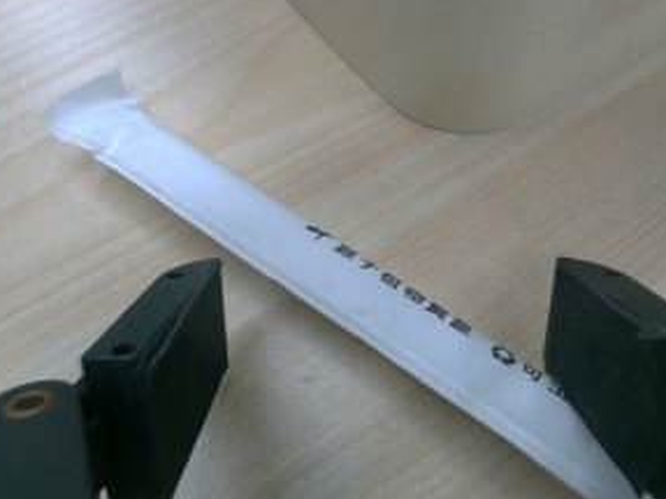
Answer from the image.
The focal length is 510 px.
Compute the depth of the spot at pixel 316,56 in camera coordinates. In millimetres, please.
154
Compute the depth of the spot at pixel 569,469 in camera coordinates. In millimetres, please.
80
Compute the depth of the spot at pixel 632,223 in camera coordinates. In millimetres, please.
121
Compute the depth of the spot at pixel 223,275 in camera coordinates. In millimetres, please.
122
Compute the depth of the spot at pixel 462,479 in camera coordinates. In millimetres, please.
98
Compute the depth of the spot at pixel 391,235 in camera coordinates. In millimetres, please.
124
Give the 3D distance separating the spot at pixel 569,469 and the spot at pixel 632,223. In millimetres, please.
69
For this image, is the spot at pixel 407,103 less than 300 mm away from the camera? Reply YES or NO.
YES
